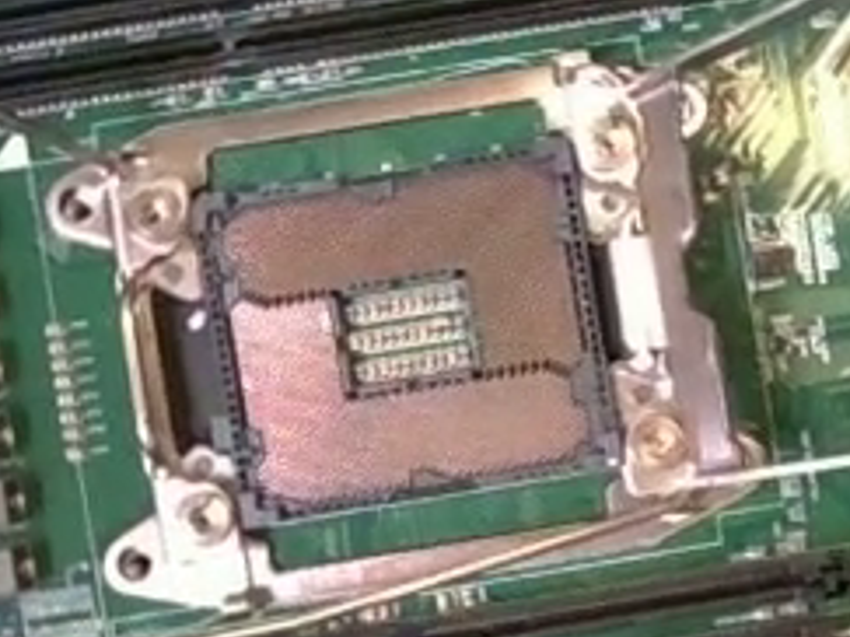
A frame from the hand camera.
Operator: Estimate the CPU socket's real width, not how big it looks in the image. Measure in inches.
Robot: 2.3 inches.
